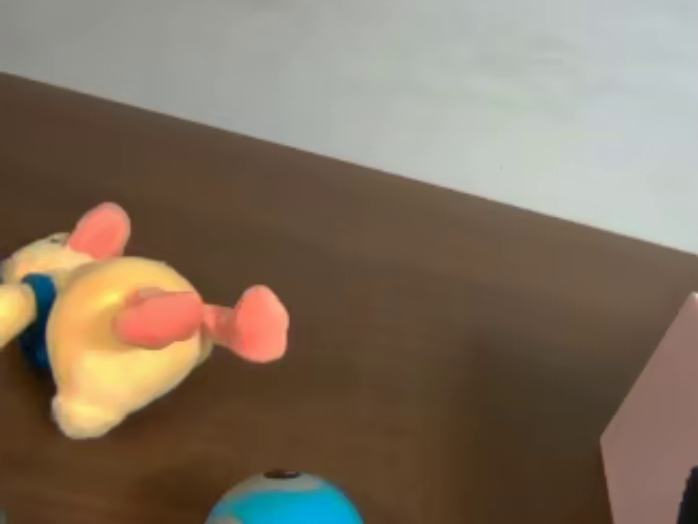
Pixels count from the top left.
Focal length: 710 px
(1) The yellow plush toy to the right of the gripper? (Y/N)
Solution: N.
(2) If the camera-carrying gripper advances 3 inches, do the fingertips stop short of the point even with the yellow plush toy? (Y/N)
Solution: Y.
